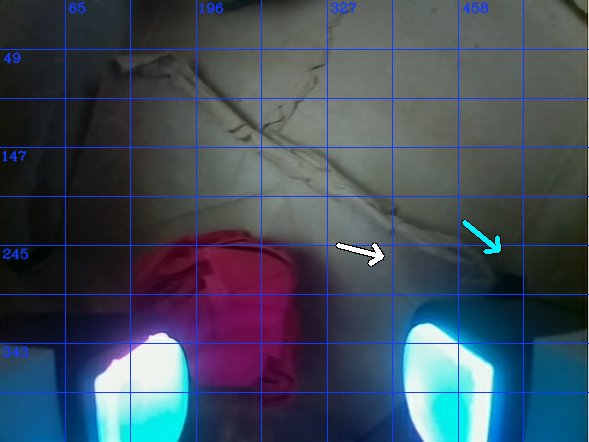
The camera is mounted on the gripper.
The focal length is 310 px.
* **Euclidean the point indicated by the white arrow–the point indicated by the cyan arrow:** 0.042 metres
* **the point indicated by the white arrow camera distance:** 0.114 metres
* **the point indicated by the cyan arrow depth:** 0.106 metres
